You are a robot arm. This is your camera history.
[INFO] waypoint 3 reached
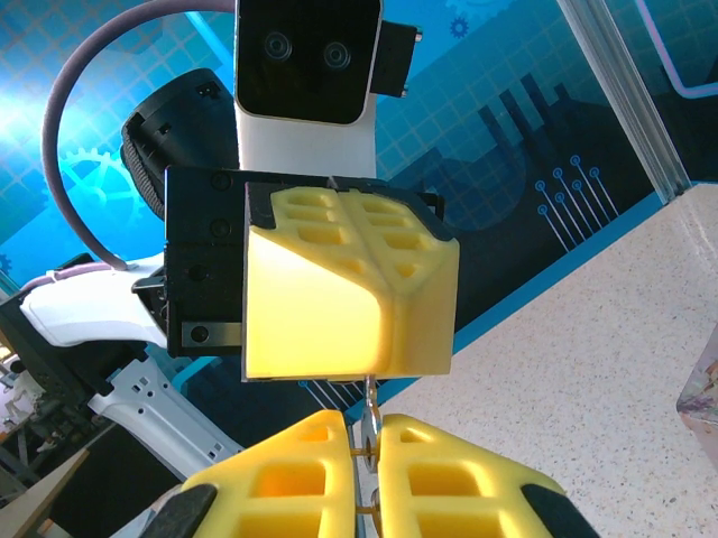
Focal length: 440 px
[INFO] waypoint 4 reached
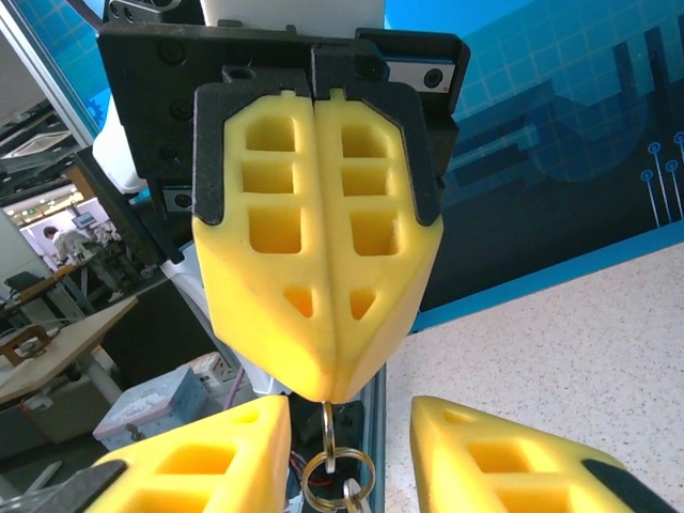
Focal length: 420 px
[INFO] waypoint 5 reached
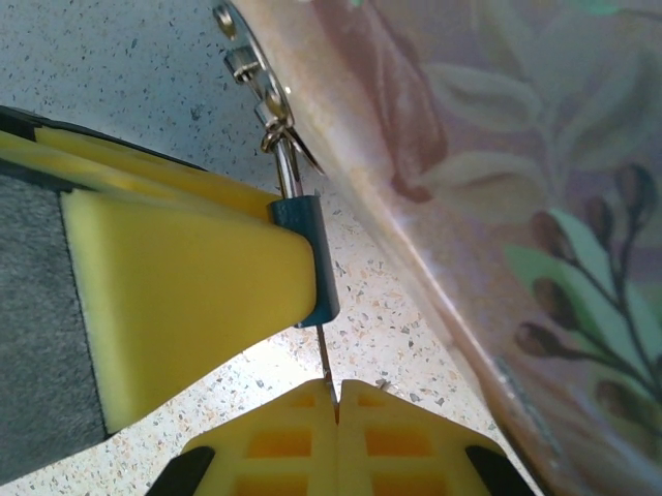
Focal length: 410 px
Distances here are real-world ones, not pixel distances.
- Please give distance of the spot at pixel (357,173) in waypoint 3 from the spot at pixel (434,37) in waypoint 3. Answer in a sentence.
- I get 65.1 cm.
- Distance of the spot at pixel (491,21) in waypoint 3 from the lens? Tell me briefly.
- About 69.8 cm from the camera.
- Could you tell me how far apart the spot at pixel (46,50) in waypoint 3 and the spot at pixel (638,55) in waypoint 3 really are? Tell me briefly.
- Around 90.2 cm.
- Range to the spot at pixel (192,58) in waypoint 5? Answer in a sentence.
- It's roughly 20.7 cm from the lens.
